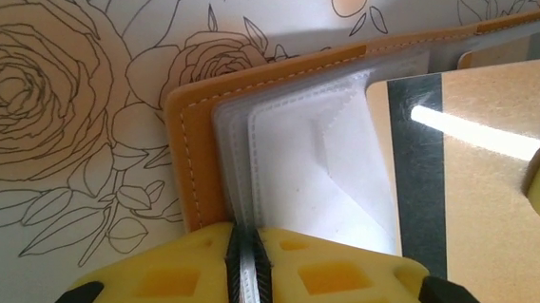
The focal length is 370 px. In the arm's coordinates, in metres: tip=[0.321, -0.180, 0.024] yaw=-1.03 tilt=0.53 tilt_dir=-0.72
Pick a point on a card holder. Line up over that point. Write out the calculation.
Card holder: at (197, 160)
Spot straight below the gripper: (262, 239)
Error right in the picture ≈ -0.013 m
Error up in the picture ≈ 0.023 m
Picture right, in the arm's axes = (cos(yaw), sin(yaw)) = (cos(-1.03), sin(-1.03)) = (0.515, -0.857)
Picture up, in the arm's axes = (-sin(yaw), cos(yaw)) = (0.857, 0.515)
Move = error right · picture right + error up · picture up = -0.013 · (0.515, -0.857) + 0.023 · (0.857, 0.515) = (0.013, 0.023) m
Target = tip + move = (0.321, -0.180) + (0.013, 0.023) = (0.334, -0.157) m
Distance to move = √(0.013² + 0.023²) = 0.026 m
Lined up before moving (within 0.02 m)? 0.026 ≥ 0.02, so no
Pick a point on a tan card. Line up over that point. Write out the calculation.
Tan card: at (485, 189)
Spot straight below the gripper: (262, 239)
Error right in the picture ≈ 0.056 m
Error up in the picture ≈ 0.008 m
Picture right, in the arm's axes = (cos(yaw), sin(yaw)) = (cos(-1.03), sin(-1.03)) = (0.515, -0.857)
Picture up, in the arm's axes = (-sin(yaw), cos(yaw)) = (0.857, 0.515)
Move = error right · picture right + error up · picture up = 0.056 · (0.515, -0.857) + 0.008 · (0.857, 0.515) = (0.036, -0.044) m
Target = tip + move = (0.321, -0.180) + (0.036, -0.044) = (0.357, -0.224) m
Distance to move = √(0.036² + (-0.044)²) = 0.057 m
Lined up before moving (within 0.02 m)? 0.057 ≥ 0.02, so no
